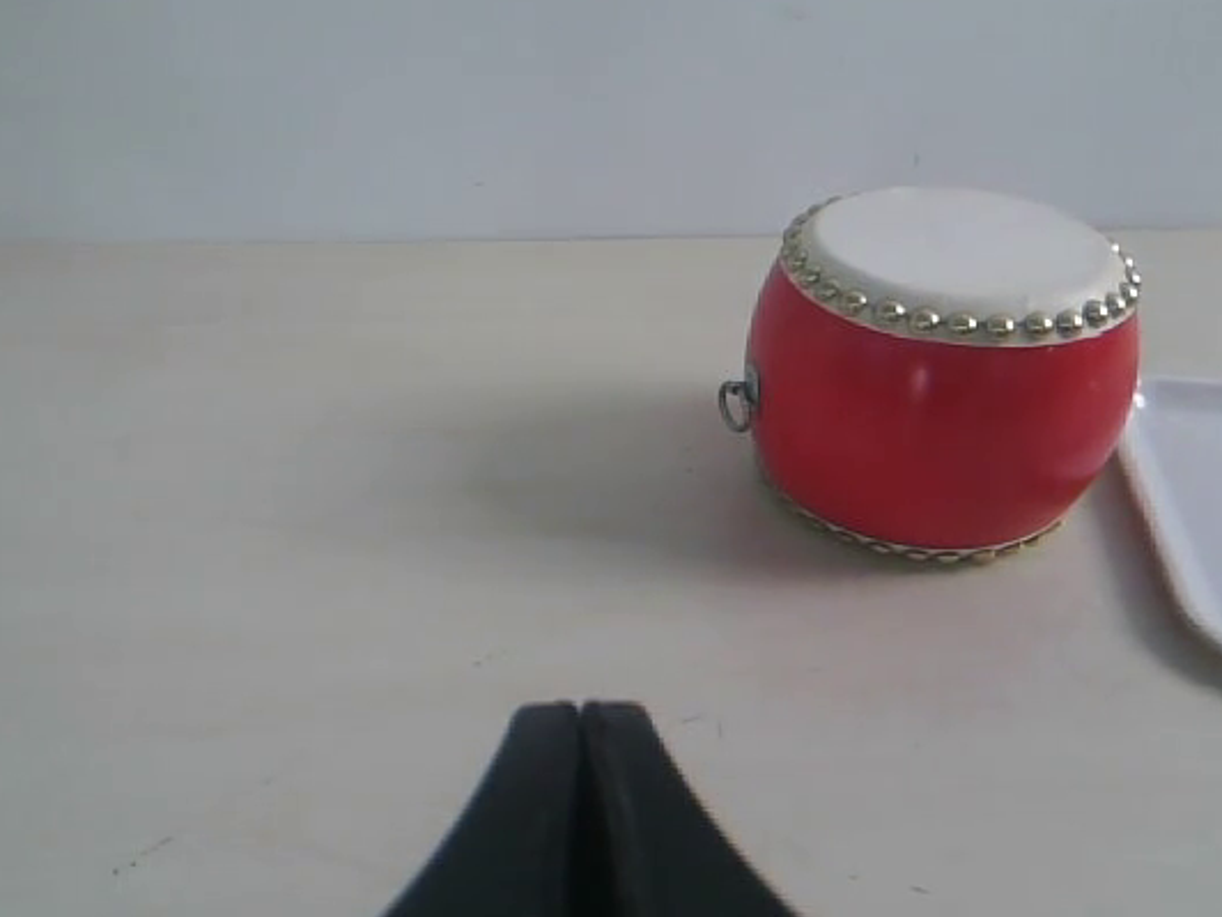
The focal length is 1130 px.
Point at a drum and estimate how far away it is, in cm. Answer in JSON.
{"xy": [931, 398], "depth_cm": 37.4}
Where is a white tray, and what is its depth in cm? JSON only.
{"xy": [1211, 453], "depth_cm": 47.2}
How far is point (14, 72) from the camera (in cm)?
58.7
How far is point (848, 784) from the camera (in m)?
0.335
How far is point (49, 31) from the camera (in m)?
0.575
